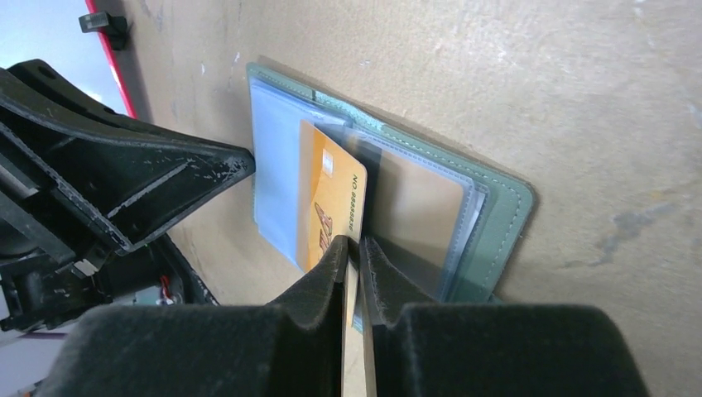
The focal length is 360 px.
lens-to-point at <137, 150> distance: 0.184 m.
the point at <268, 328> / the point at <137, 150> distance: 0.186 m.
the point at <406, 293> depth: 0.086 m.
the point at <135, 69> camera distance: 0.373 m.
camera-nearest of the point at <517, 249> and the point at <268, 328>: The point at <268, 328>.
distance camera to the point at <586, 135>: 0.091 m.
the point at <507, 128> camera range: 0.105 m.
